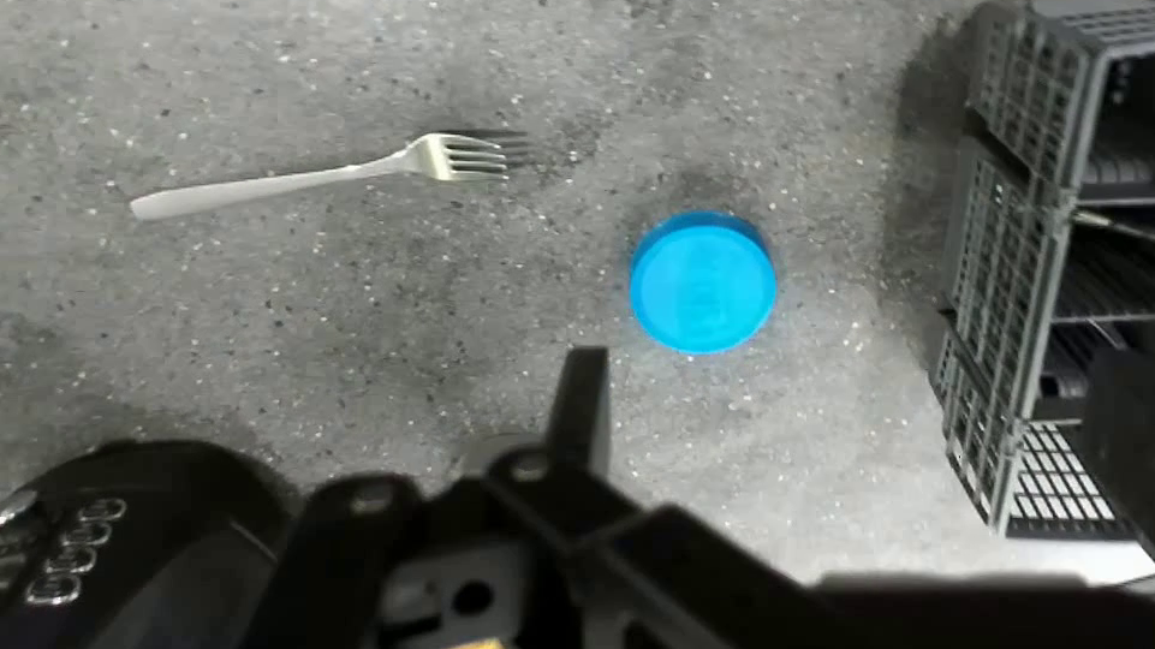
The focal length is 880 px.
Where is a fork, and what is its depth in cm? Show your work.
Pixel: (445, 155)
Edges: (158, 191), (506, 152)
Span in the image = sqrt((506 - 158)^2 + (191 - 152)^2) = 350 px
Real span: about 16.5 cm
Depth = focal length * real span / span in the image = 880 * 16.5 / 350 = 41.5 cm
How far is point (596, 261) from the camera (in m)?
0.443
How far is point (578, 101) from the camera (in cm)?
40.5
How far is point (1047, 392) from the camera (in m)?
0.382
